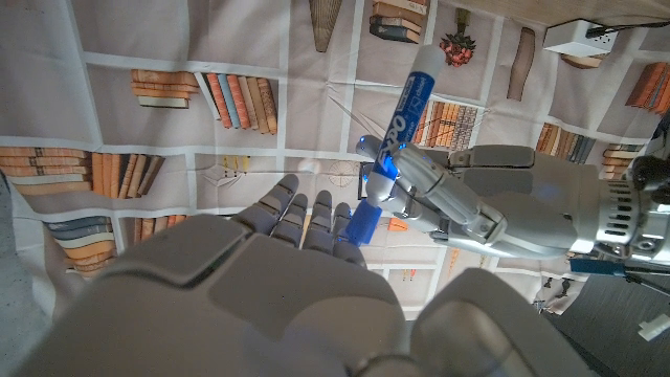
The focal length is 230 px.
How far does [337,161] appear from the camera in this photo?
1.900ft

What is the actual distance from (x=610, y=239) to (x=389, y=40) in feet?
1.666

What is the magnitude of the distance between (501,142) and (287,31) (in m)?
0.615

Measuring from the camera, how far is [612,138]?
730 mm

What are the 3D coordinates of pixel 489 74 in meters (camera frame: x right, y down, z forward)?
(0.383, -0.287, 0.593)

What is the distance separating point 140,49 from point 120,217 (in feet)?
1.109

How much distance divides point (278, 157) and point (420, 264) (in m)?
0.514

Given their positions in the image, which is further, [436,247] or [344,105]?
[436,247]

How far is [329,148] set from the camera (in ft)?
1.853

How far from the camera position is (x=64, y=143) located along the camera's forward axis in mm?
458

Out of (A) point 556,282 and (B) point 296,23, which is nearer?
(B) point 296,23

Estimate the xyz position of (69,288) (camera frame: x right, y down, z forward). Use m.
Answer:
(-0.617, 0.194, 0.535)

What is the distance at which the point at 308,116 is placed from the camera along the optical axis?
53.3cm

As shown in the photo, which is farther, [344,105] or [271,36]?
[344,105]

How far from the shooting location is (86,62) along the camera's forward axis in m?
0.426

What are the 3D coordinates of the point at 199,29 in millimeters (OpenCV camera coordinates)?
(-265, -293, 443)

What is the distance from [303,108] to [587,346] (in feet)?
7.009

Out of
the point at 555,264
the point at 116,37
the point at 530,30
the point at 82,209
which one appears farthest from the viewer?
the point at 555,264

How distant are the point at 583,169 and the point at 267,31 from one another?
1.718ft

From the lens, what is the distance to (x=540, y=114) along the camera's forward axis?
656mm

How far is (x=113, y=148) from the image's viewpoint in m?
0.484

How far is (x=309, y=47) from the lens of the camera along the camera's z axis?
49.1cm

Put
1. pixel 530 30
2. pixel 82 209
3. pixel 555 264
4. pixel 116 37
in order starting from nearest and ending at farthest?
pixel 116 37, pixel 82 209, pixel 530 30, pixel 555 264
